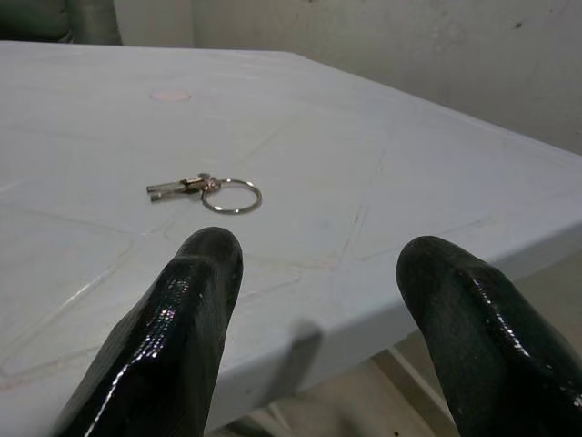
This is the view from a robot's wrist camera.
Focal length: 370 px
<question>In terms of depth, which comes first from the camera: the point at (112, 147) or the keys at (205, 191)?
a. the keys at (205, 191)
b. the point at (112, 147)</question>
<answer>a</answer>
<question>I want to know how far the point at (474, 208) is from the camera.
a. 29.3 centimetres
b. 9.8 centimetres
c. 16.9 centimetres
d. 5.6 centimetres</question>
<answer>a</answer>
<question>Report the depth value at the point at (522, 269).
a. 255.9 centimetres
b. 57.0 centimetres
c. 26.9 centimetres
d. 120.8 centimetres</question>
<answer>c</answer>
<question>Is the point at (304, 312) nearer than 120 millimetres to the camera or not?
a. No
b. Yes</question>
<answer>a</answer>
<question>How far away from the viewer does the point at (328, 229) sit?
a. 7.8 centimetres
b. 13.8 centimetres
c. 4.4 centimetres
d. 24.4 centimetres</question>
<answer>d</answer>
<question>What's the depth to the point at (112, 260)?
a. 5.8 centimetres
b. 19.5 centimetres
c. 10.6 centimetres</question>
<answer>b</answer>
